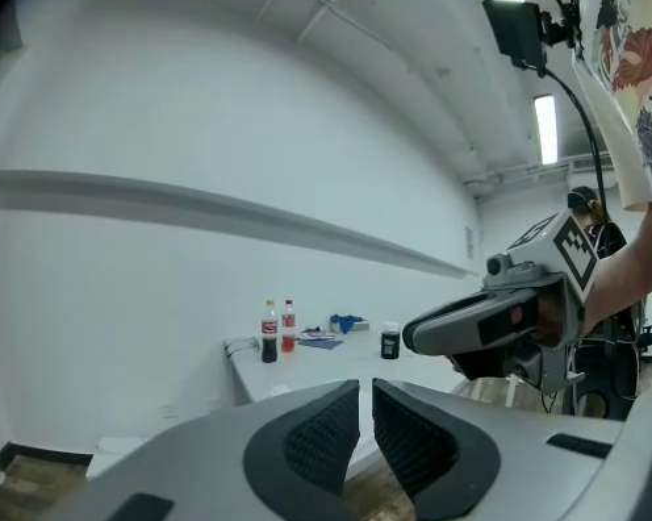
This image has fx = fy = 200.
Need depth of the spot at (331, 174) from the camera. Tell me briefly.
Estimated at 4 ft.
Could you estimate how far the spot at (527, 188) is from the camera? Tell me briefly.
It's roughly 8 ft from the lens.
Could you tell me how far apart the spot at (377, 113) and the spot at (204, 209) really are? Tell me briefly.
About 6 ft apart.
